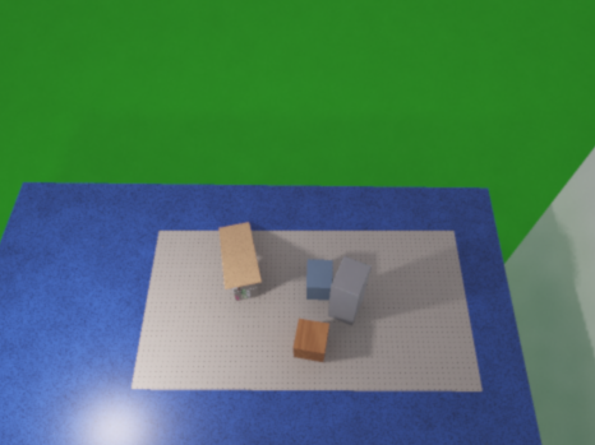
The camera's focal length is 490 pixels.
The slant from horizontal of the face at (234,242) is 28°.
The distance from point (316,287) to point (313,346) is 4.5 inches.
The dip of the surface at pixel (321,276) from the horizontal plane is 0°.
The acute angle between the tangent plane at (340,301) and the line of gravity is 0°.
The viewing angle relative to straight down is 32°.
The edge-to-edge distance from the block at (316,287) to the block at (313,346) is 2.5 inches.
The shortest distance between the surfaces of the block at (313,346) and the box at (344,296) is 1.3 inches.
